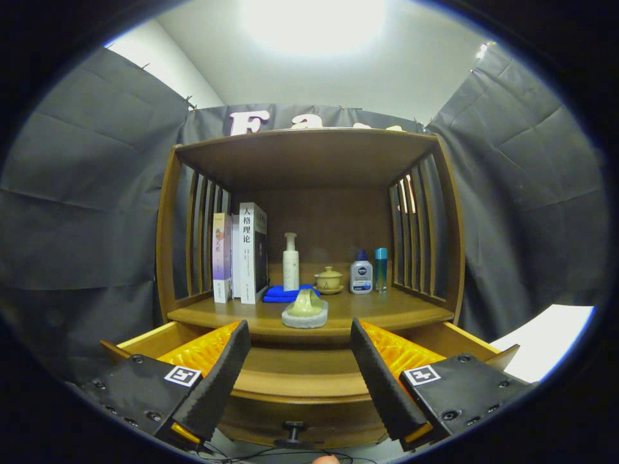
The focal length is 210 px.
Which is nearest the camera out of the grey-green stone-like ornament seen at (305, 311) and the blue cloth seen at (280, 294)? the grey-green stone-like ornament
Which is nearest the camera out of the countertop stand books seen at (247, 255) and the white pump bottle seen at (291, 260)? the countertop stand books
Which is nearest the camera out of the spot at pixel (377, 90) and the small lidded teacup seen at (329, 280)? the small lidded teacup seen at (329, 280)
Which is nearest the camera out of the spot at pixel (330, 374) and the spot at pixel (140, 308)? the spot at pixel (330, 374)
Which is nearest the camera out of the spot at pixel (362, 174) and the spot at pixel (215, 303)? the spot at pixel (215, 303)
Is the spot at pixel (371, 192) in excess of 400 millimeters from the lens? yes
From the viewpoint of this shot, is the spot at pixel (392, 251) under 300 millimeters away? no
